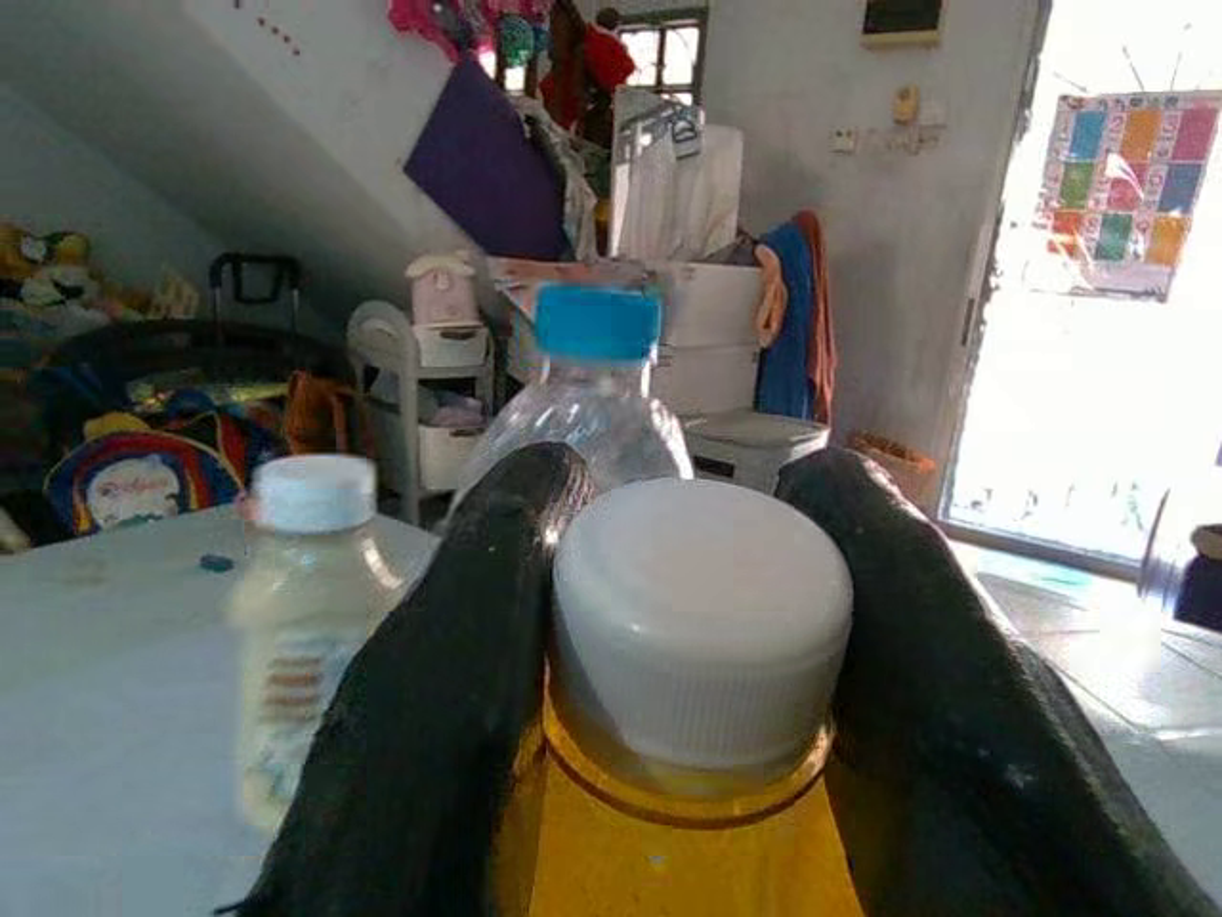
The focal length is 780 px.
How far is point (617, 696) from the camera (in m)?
0.06
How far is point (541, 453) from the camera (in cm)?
9.1
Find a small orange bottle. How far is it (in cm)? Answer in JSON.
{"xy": [669, 797], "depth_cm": 6.7}
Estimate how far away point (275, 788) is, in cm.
27.8
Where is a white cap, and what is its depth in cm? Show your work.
Pixel: (707, 597)
Endpoints: (558, 605), (845, 645)
Size in pixels = sqrt((845 - 558)^2 + (645 - 605)^2) = 290 px
Actual size: about 2.5 cm
Distance = focal length * actual size / size in pixels = 780 * 2.5 / 290 = 6.7 cm
